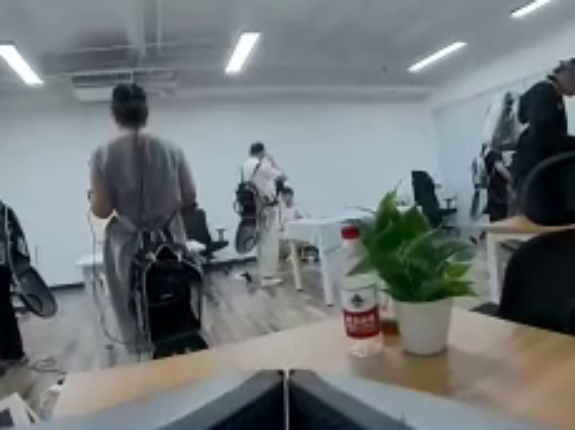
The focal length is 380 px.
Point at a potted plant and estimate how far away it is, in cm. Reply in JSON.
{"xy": [423, 270], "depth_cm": 57.3}
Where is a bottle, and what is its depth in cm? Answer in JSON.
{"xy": [362, 318], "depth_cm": 60.7}
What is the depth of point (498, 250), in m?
1.769
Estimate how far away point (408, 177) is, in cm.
665.3
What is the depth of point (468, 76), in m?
6.091
